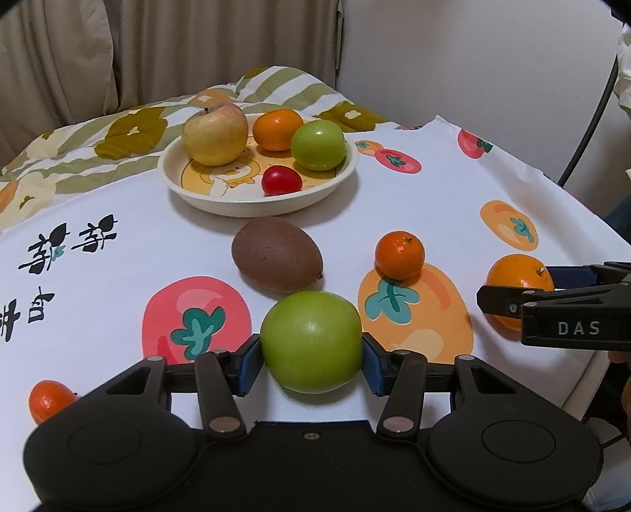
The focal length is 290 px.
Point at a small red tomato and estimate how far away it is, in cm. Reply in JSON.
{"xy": [279, 180], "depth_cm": 23.8}
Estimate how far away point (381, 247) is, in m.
0.206
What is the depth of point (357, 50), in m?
1.038
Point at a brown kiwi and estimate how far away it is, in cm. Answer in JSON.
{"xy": [272, 251], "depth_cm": 18.2}
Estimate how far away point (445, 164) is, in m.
0.355
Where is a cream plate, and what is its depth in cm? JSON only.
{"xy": [241, 182], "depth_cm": 27.3}
